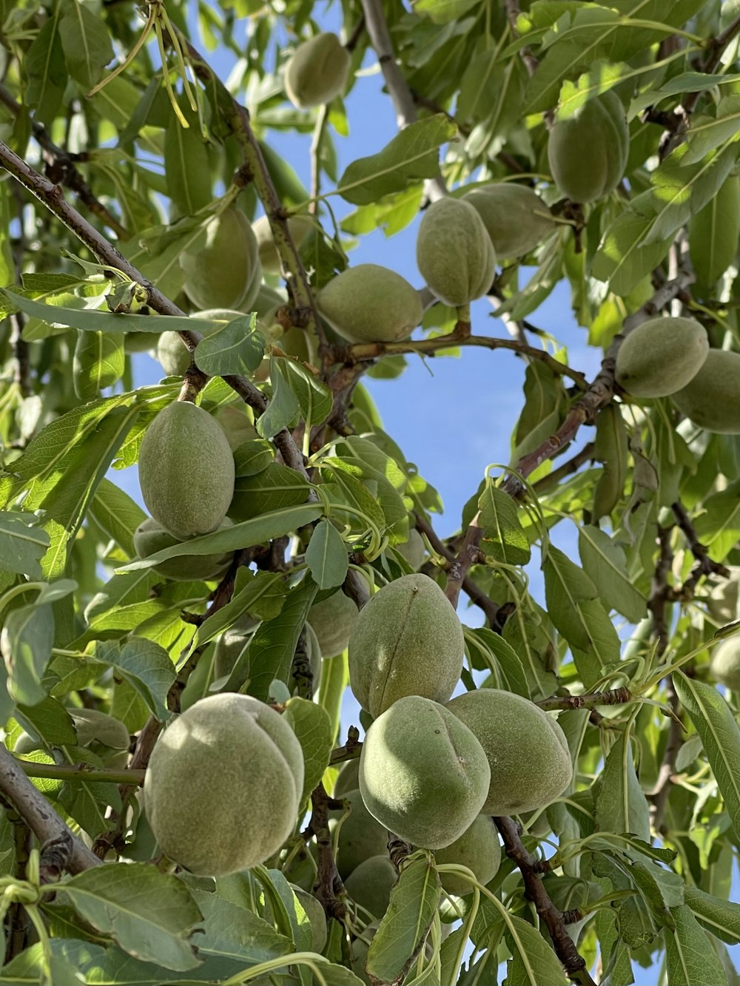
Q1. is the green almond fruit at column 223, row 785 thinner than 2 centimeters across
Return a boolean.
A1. False

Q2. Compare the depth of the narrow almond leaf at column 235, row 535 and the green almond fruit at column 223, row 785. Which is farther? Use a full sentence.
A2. Ranking the narrow almond leaf at column 235, row 535 and the green almond fruit at column 223, row 785 by depth, the farther comes out as the narrow almond leaf.

